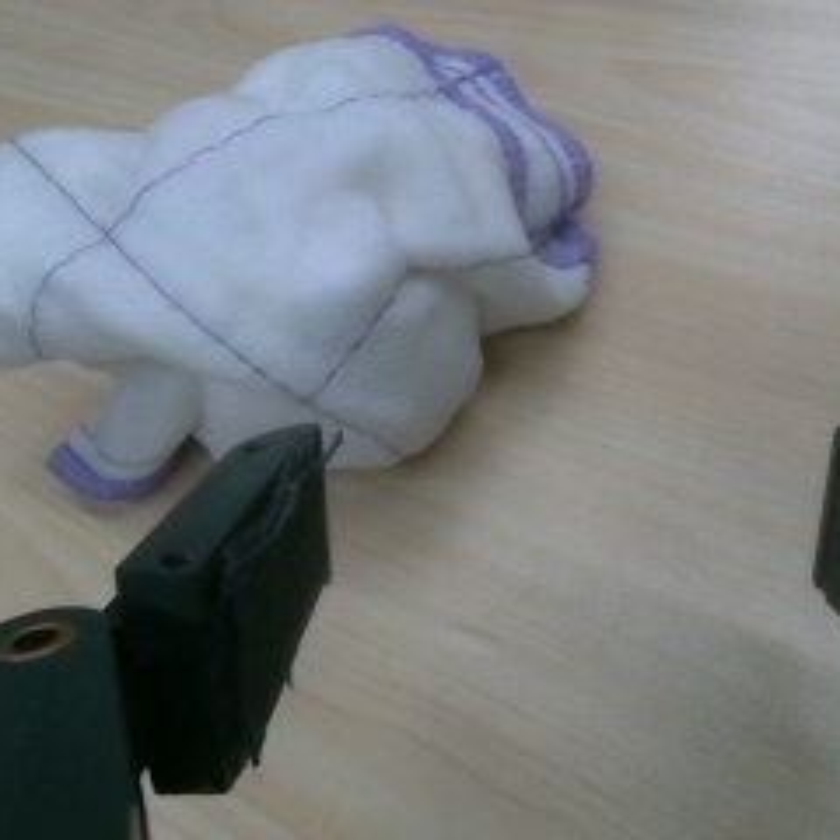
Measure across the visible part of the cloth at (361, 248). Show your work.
Actual size ≈ 12.7 cm
Endpoints: (3, 367), (594, 172)
Apparent size = √((594 − 3)² + (367 − 172)²) = 622 px
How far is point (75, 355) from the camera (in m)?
0.138
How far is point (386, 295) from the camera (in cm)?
13.2
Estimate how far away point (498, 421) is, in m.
0.162
